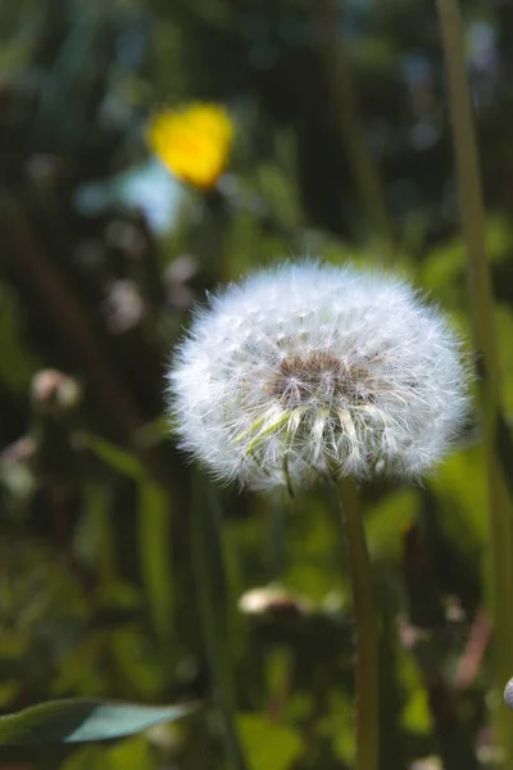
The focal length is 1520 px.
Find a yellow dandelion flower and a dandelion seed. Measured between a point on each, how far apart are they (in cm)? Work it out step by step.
Yellow dandelion flower: pixel (193, 141), depth: about 52.5 cm
Dandelion seed: pixel (317, 377), depth: about 24.6 cm
Offset in the image plane: about 8.9 cm
Depth offset = 52.5 - 24.6 = 27.9 cm
Distance = sqrt(offset in the image plane^2 + depth offset^2) = sqrt(8.9^2 + 27.9^2) = 29.3 cm
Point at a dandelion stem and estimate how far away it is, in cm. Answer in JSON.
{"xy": [361, 625], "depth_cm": 24.9}
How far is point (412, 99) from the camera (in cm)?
65.3
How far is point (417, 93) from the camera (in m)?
0.646
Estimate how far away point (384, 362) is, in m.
0.249
